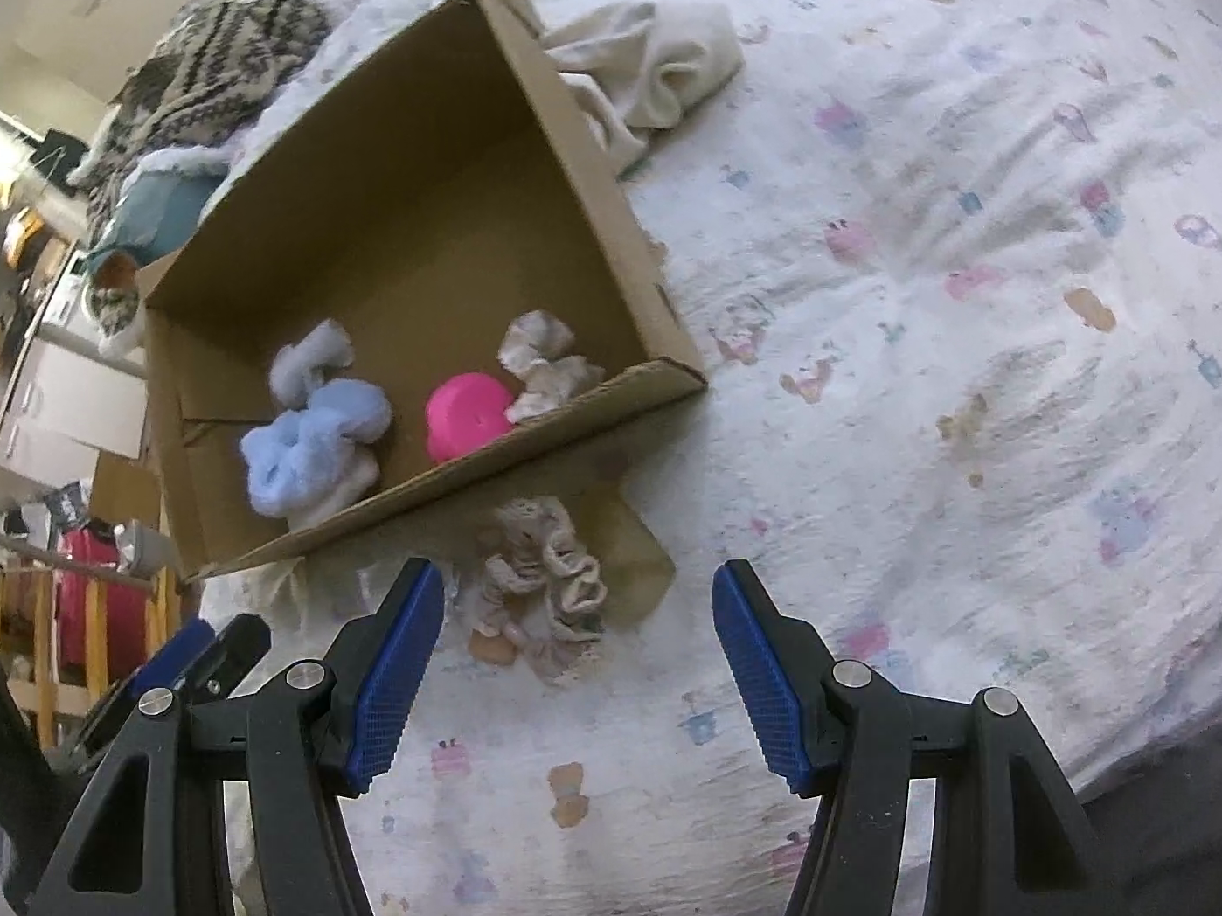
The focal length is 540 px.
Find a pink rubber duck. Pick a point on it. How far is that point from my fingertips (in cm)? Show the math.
Where the fingertips would meet: at (585, 582), depth ≈ 12.9 cm
Pink rubber duck: at (463, 416), depth ≈ 23.9 cm
Forward = object depth − fingertip depth = 23.9 − 12.9 = 11.0 cm
Right of the fingertips ≈ -5.4 cm
Down from the fingertips ≈ -4.5 cm
Straight-line distance = √(forward² + right² + down²) = √(11.0² + (-5.4)² + (-4.5)²) = 13.1 cm
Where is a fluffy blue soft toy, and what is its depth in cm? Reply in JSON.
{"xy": [315, 440], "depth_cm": 25.3}
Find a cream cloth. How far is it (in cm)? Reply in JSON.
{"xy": [656, 63], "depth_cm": 23.5}
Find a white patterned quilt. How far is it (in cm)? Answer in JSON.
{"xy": [977, 264], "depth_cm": 17.0}
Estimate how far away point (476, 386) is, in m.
0.247
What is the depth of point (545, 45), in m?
0.262
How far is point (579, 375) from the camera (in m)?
0.229
